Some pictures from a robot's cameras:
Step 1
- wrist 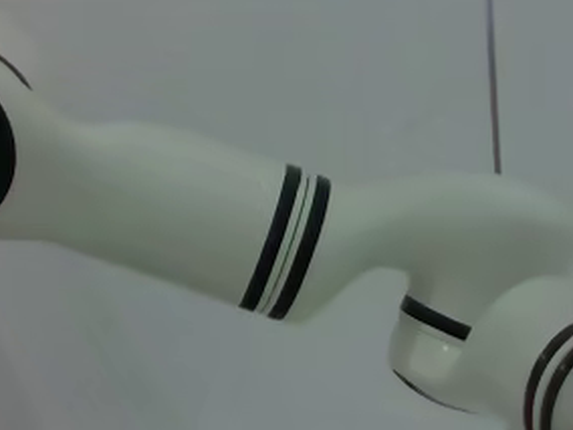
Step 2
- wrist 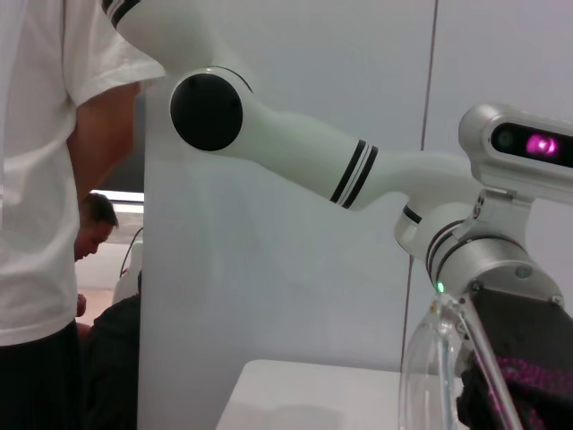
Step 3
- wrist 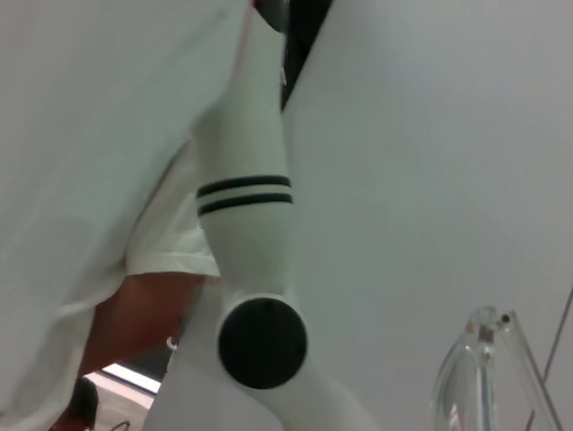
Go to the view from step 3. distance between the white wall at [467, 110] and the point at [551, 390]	318 mm
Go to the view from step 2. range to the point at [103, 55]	593 mm
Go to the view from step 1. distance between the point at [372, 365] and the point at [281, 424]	64 mm
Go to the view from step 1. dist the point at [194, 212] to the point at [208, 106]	293 mm
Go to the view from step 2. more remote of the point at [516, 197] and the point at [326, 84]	The point at [326, 84]
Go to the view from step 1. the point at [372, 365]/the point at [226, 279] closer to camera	The point at [226, 279]
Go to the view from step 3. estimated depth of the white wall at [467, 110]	785 mm
